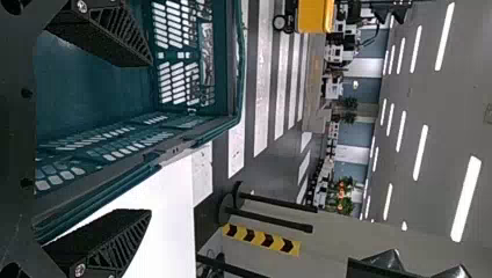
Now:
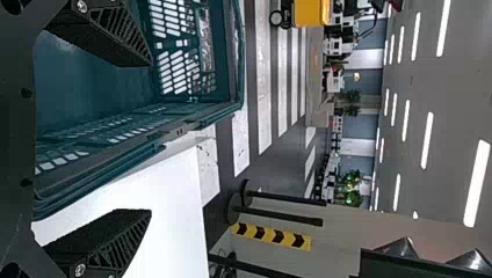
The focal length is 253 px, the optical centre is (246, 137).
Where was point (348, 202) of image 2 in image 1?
[339, 208]
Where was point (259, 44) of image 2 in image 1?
[261, 47]
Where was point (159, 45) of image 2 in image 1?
[161, 55]
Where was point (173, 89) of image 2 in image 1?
[172, 99]
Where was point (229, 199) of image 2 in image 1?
[221, 200]
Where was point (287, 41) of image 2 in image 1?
[288, 45]
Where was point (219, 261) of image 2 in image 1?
[208, 262]
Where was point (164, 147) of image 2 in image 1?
[160, 167]
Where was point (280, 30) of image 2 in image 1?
[282, 35]
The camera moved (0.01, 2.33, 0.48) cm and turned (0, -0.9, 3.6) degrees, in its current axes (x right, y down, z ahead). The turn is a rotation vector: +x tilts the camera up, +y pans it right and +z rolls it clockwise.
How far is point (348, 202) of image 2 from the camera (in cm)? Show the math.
Same point in image 1: (339, 208)
Lens distortion: small
With the camera's turn undone = (339, 208) rotated by (0, 0.9, -3.6) degrees = (348, 202)
Parallax in x = 348 - 348 = 0 px, too small to triangulate
Depth: about 957.6 cm
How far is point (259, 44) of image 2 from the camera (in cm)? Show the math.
Same point in image 1: (261, 47)
Lens distortion: small
With the camera's turn undone = (261, 47) rotated by (0, 0.9, -3.6) degrees = (259, 46)
Parallax in y = 46 - 44 = 2 px, too small to triangulate
Depth: about 296.3 cm
